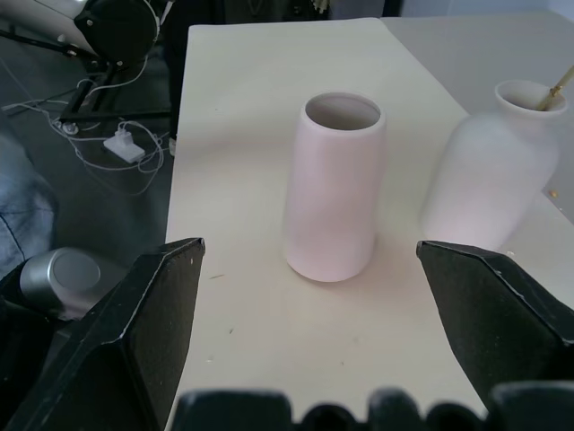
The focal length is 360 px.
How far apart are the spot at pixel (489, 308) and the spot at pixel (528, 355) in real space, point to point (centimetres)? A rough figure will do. 1 centimetre
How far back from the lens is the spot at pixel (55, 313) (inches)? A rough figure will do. 15 inches
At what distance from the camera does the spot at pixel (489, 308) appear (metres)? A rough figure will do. 0.07 metres
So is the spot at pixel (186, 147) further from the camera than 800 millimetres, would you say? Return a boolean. False
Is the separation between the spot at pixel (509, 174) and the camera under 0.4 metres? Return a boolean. True
